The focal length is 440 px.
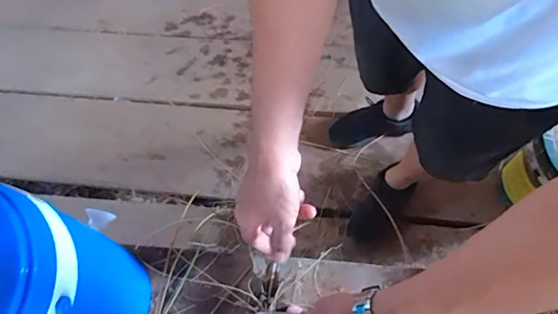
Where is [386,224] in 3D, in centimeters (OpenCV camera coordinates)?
(30.3, 19.2, 121.3)

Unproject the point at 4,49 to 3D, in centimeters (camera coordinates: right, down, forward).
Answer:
(-94.5, -36.4, 154.3)

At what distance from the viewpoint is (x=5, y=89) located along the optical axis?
4.963 feet

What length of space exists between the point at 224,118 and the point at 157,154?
236 millimetres

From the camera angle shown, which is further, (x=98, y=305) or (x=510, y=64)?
(x=98, y=305)

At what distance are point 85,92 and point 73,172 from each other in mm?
285

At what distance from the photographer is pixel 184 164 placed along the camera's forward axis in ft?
4.424

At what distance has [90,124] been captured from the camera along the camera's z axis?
141.2cm

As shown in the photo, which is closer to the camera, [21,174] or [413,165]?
[413,165]

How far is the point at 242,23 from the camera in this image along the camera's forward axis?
1499mm

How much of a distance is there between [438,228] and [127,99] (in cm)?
103.8

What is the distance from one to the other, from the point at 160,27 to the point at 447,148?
1.131m

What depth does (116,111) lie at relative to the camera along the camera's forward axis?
1423 mm

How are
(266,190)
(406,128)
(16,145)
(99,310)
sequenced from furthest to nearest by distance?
(16,145)
(406,128)
(99,310)
(266,190)

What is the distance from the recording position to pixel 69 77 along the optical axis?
4.909 ft

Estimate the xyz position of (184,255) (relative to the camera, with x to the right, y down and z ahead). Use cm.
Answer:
(-12.3, 12.9, 55.8)

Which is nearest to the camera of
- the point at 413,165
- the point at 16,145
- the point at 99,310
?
the point at 99,310

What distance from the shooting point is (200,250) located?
22.05 inches

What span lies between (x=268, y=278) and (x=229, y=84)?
38.78 inches

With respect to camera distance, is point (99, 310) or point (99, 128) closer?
point (99, 310)

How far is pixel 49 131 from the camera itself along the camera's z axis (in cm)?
143.7

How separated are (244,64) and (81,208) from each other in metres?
0.688

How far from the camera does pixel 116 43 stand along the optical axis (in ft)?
5.009
